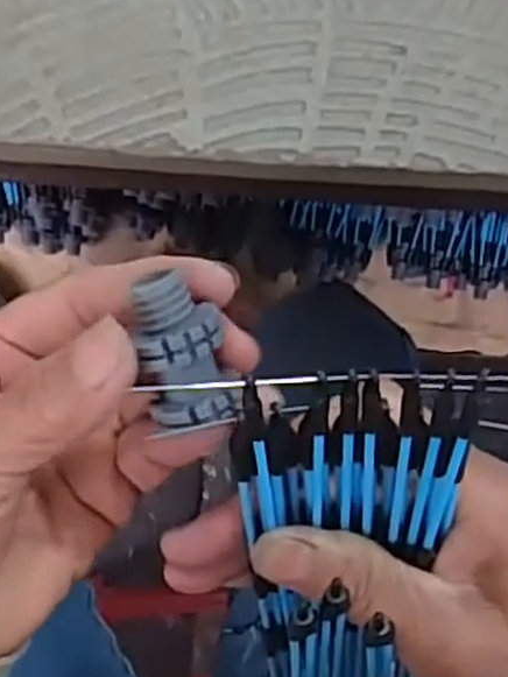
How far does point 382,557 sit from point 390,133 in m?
0.14

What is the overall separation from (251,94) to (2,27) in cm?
7.8

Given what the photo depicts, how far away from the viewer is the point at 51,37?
0.937ft

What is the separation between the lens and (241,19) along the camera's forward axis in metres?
0.29

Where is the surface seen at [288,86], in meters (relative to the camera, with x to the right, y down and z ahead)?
(0.011, -0.079, 0.287)

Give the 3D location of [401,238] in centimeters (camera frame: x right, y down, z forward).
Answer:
(13.6, -9.0, 81.4)

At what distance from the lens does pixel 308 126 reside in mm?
285

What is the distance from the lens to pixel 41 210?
2.329 feet

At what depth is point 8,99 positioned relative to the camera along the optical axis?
282mm

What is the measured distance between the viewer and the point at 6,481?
212 millimetres

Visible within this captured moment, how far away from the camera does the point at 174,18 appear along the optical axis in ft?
0.95

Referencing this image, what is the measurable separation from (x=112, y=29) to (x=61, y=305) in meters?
0.10

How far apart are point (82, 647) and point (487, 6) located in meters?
0.38

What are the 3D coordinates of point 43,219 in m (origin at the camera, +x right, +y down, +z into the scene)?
(-0.164, -0.091, 0.714)

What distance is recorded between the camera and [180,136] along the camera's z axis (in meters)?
0.28

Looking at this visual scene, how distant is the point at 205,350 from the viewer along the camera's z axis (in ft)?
0.68
